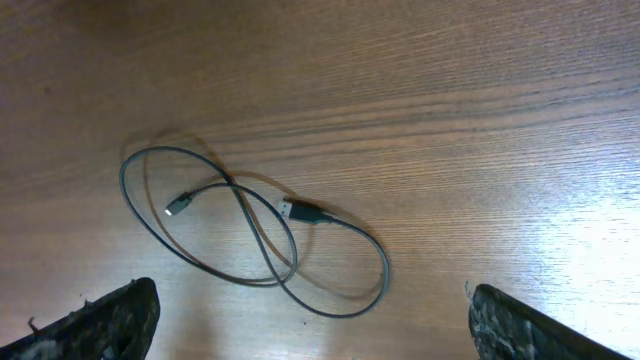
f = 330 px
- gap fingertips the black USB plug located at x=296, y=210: 19 centimeters
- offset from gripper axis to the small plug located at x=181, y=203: 14 centimeters to the left, 9 centimeters down
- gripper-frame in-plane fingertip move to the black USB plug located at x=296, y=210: 2 centimeters to the left, 7 centimeters down
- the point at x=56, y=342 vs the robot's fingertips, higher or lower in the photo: lower
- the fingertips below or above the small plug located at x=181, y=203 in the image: below
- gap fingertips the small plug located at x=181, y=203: 27 centimeters
